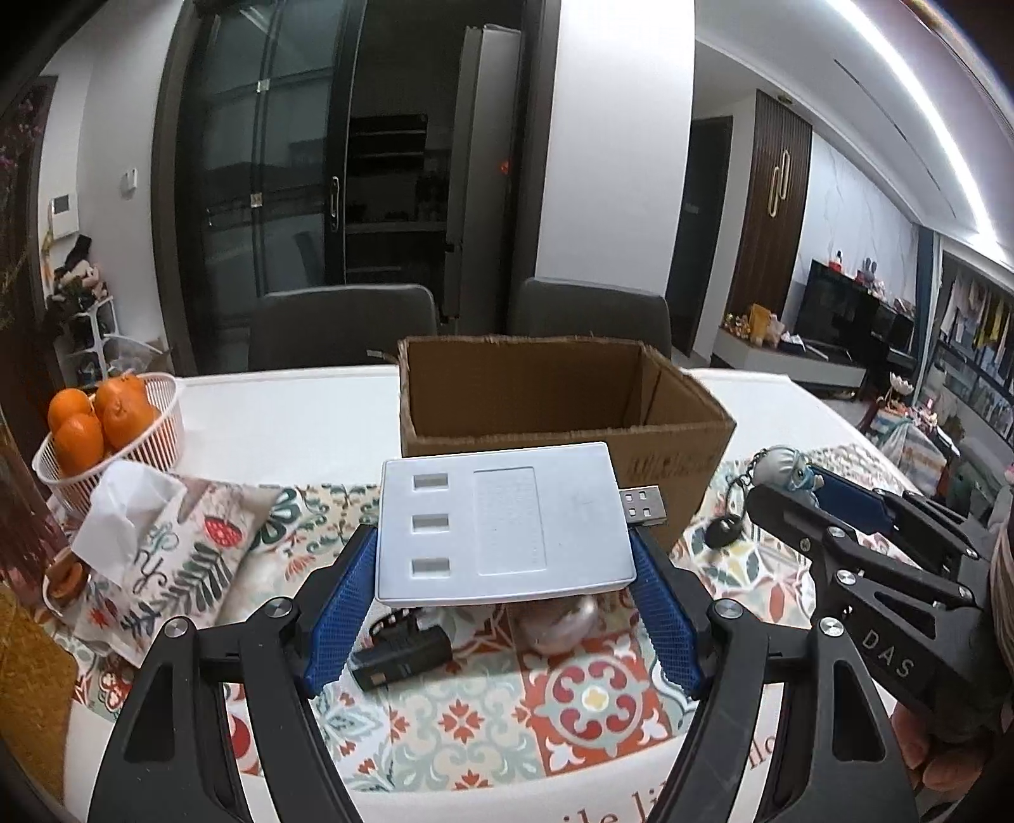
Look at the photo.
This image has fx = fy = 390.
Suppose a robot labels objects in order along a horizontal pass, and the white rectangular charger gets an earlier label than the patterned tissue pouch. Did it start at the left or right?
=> right
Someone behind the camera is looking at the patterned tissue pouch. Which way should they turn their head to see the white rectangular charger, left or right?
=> right
